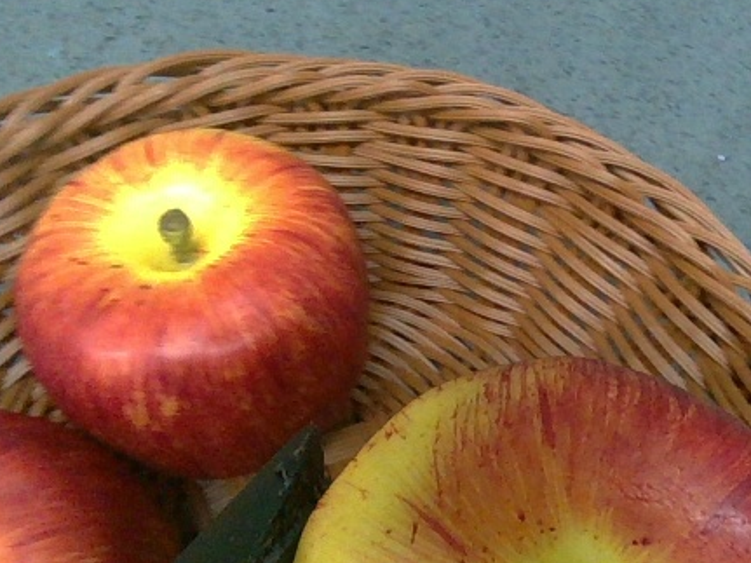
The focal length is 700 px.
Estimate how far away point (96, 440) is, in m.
0.13
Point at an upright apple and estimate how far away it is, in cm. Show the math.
Position in the image: (192, 300)
Opposite edges: (54, 400), (340, 201)
Size in the image = √((340 − 54)² + (400 − 201)²) = 348 px
Actual size ≈ 6.4 cm
Distance from the camera = focal length × actual size ÷ size in the image = 700 × 6.4 ÷ 348 = 12.9 cm
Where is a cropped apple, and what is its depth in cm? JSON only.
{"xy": [4, 562], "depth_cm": 10.2}
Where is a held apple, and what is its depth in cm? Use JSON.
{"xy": [579, 544], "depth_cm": 7.2}
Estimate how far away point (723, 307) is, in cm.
15.6
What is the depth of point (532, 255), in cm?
18.7
